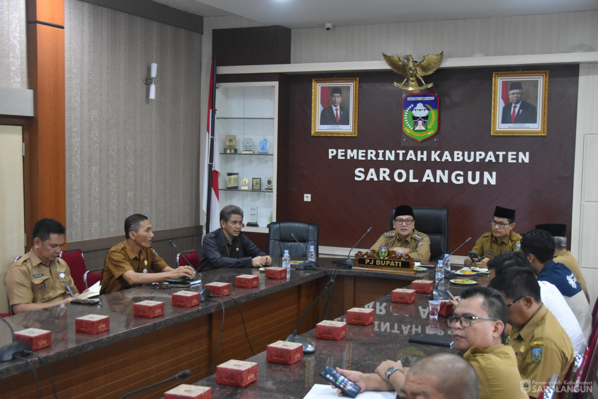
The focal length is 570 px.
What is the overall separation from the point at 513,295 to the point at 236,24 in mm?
4914

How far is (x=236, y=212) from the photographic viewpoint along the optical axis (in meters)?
4.41

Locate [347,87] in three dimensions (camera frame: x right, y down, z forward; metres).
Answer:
(0.52, -1.20, 6.14)

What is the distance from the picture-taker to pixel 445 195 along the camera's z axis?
586cm

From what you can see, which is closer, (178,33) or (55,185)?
(55,185)

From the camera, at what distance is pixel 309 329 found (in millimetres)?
4191

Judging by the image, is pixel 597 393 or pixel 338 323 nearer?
pixel 338 323

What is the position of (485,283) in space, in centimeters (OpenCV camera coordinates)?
(123, 56, 380)

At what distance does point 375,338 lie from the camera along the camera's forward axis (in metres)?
2.53

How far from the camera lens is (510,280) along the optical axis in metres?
2.34

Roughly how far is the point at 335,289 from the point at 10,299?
2204 millimetres

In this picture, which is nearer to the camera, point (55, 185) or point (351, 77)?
point (55, 185)

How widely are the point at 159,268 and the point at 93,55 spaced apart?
2.31 m

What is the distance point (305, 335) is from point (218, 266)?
5.87 feet

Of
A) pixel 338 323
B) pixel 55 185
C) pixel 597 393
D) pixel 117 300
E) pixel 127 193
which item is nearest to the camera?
pixel 338 323

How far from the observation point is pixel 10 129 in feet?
14.6

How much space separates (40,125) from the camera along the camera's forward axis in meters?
4.54

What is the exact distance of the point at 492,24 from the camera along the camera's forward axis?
18.2ft

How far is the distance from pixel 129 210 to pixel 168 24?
6.60 feet

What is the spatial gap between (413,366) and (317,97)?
4.97m

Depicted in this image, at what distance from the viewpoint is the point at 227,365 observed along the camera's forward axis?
198 cm

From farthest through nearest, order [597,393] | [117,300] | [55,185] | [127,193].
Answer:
1. [127,193]
2. [55,185]
3. [597,393]
4. [117,300]

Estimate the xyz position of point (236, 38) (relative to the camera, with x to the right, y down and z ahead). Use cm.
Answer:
(-69, -179, 635)
